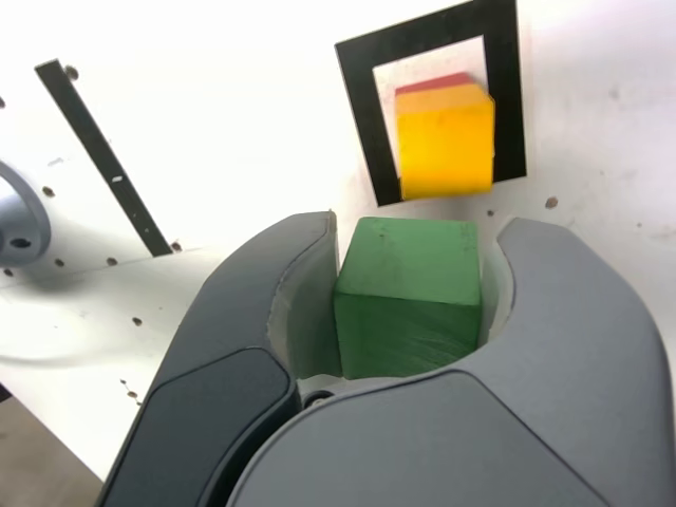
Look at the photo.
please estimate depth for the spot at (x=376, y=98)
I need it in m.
Approximately 0.247 m
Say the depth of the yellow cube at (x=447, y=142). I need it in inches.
Approximately 6.9 in
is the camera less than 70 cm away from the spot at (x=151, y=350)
Yes
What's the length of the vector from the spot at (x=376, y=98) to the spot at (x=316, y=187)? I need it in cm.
Approximately 7.1 cm
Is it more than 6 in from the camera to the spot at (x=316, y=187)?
Yes
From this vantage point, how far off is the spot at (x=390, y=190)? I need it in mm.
Approximately 279 mm
